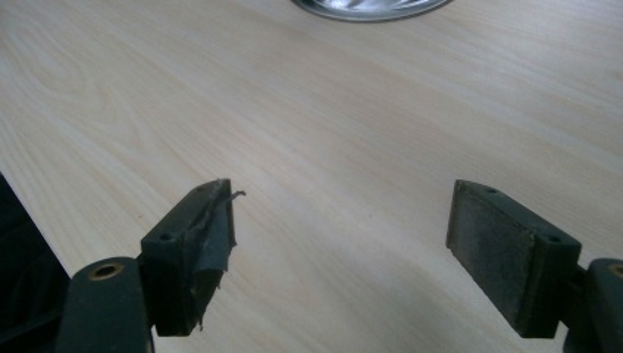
Q1. Say the depth of point column 387, row 297. Report lengths in cm.
A1. around 12.6 centimetres

Q2. Looking at this photo, what's the depth of point column 251, row 206 in cm?
A2. around 15.5 centimetres

Q3. Kindly provide the distance between point column 331, row 168 and point column 579, row 171. Report lengths in cm.
A3. around 11.2 centimetres

Q4. Give me the range from the camera to point column 579, row 171. Report lengths in cm.
A4. around 14.3 centimetres

Q5. What's the depth of point column 331, row 168 in this frame in cm?
A5. around 16.0 centimetres

